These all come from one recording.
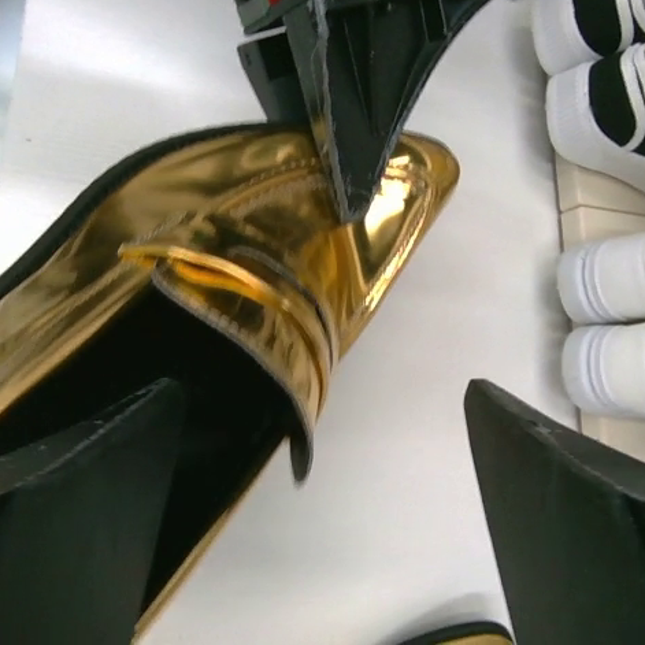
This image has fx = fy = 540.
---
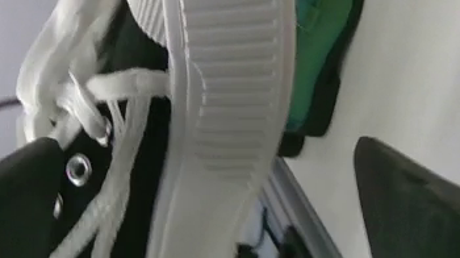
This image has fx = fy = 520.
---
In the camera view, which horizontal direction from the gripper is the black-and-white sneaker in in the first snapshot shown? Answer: right
